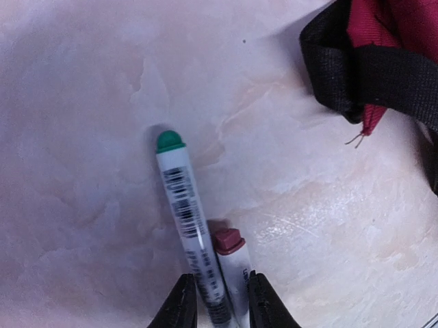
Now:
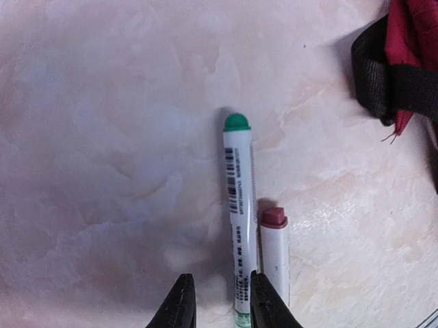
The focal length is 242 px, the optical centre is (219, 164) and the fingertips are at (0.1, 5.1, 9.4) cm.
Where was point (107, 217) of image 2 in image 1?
[59, 244]
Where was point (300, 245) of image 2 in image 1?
[259, 266]
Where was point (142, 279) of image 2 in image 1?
[100, 301]
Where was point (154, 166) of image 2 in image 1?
[91, 193]
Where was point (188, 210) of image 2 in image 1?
[130, 236]
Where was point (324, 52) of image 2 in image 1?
[270, 44]
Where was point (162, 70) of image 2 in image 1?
[89, 95]
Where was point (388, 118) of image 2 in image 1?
[355, 114]
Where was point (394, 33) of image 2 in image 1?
[360, 8]
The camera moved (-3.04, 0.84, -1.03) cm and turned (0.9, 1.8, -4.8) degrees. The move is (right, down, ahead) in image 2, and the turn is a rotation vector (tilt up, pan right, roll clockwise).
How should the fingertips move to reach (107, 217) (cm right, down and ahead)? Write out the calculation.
In image 1: (59, 244)
Lens distortion: too large to triangulate
Estimated depth ≈ 10.0 cm
Right of the camera ≈ -5.1 cm
Down from the camera ≈ 2.4 cm
From the fingertips = (right, down, depth) - fingertips = (-5.1, 2.4, 10.0) - (0.1, 5.1, 9.4) = (-5.2, -2.7, 0.6) cm
Between the fingers? no
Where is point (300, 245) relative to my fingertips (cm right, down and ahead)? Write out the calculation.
In image 1: (259, 266)
Lens distortion: too large to triangulate
Estimated depth ≈ 11.4 cm
Right of the camera ≈ 4.1 cm
Down from the camera ≈ 4.1 cm
From the fingertips = (right, down, depth) - fingertips = (4.1, 4.1, 11.4) - (0.1, 5.1, 9.4) = (4.0, -1.0, 2.0) cm
Between the fingers? no
